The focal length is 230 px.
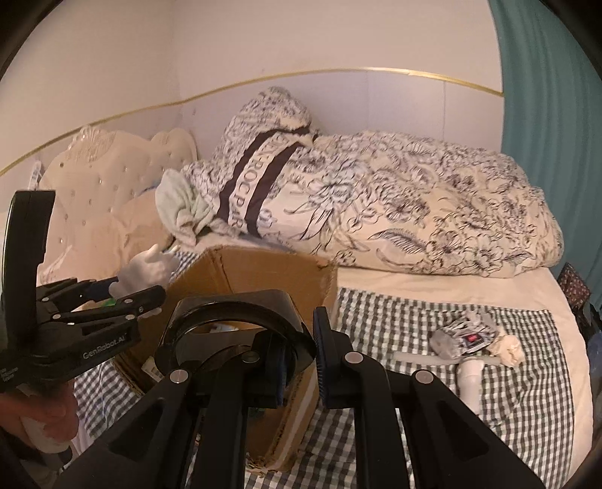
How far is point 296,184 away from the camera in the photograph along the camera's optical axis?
21.12 inches

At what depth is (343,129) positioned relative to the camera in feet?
3.556

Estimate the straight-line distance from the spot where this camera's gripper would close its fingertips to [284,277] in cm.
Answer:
24.7

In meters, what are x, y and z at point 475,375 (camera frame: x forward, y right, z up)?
(0.246, 0.270, -0.191)

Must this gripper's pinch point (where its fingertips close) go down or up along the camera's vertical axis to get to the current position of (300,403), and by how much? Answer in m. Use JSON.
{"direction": "down", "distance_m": 0.103}

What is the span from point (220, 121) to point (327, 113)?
75.2 centimetres

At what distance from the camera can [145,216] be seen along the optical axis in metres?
0.645

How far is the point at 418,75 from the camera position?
2.510 ft

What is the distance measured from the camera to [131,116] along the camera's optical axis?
3.342 ft

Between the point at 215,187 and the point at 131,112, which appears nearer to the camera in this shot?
the point at 215,187

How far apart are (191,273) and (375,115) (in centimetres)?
110.4

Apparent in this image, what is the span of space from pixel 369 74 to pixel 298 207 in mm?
919

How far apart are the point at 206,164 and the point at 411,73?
102.1cm

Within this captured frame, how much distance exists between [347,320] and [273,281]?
0.503 ft

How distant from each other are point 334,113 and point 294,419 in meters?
1.257

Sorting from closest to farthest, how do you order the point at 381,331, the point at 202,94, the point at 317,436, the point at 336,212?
the point at 317,436, the point at 381,331, the point at 336,212, the point at 202,94

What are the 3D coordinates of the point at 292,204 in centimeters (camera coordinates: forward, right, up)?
(52.9, -1.9, 11.1)

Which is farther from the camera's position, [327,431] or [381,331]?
[381,331]

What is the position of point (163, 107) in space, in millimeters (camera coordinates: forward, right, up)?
(1224, -997, 1056)

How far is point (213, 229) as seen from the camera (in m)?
0.738

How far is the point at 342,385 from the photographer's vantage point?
6.8 cm

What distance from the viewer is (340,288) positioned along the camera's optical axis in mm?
491

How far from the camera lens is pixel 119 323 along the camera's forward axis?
0.106 meters

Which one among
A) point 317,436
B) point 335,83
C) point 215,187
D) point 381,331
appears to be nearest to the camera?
point 317,436

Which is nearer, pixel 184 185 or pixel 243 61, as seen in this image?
pixel 184 185

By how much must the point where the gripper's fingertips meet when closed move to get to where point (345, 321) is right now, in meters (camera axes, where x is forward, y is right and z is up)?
(0.277, 0.081, -0.089)

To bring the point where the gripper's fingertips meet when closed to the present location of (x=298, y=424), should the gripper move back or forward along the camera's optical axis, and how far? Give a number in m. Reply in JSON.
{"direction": "forward", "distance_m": 0.054}
